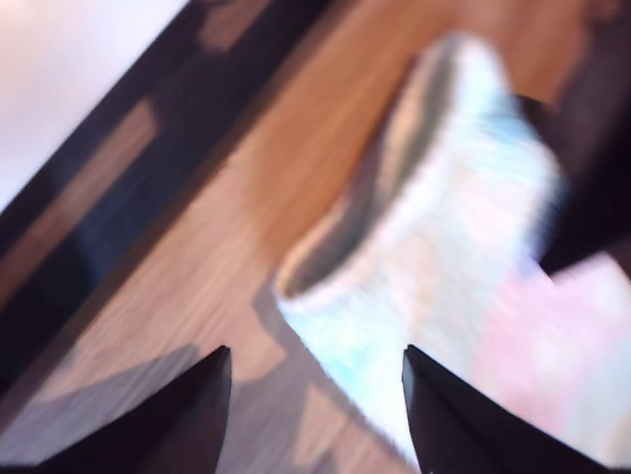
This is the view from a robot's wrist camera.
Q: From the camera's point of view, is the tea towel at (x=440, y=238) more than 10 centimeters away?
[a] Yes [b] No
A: [a]
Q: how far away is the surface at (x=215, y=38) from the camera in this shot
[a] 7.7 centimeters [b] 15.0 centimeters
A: [b]
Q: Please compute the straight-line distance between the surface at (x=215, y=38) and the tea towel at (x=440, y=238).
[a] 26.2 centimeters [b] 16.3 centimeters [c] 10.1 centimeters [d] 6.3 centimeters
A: [c]
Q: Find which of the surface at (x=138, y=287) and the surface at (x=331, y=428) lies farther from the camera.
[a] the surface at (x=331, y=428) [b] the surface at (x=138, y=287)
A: [a]
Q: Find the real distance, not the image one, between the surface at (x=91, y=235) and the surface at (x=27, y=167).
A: 2.3 centimeters
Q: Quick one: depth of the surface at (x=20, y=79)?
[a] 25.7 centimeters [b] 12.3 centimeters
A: [b]
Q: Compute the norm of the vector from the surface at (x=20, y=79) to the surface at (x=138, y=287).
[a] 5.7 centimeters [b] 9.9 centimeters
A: [a]
